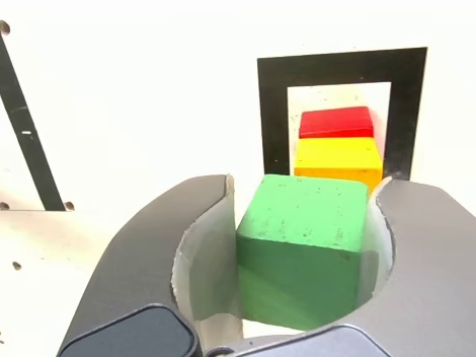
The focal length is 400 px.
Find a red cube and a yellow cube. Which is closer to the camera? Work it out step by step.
Red cube: at (343, 122), depth ≈ 22.6 cm
Yellow cube: at (350, 159), depth ≈ 19.1 cm
Comparison: 19.1 < 22.6
Answer: yellow cube
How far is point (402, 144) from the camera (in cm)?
25.2
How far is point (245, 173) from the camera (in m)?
0.28
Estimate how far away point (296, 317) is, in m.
0.12
